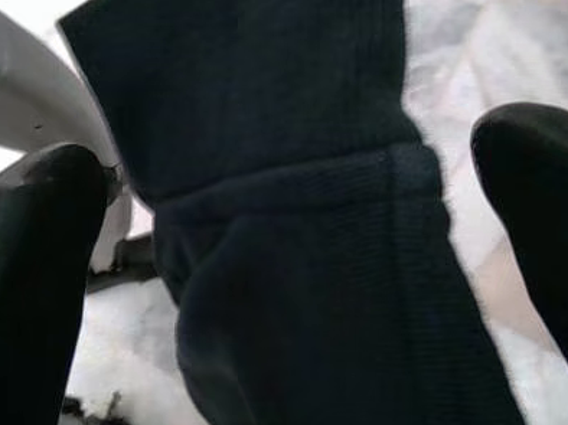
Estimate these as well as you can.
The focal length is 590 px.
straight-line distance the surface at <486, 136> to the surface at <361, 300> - 4.0 centimetres
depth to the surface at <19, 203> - 7.0 centimetres
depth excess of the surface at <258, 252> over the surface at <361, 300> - 2.2 centimetres
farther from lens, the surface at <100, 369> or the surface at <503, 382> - The surface at <100, 369>
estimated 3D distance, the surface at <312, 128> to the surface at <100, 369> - 86.1 centimetres
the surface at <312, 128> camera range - 9.4 centimetres
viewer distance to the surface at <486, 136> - 10.3 centimetres
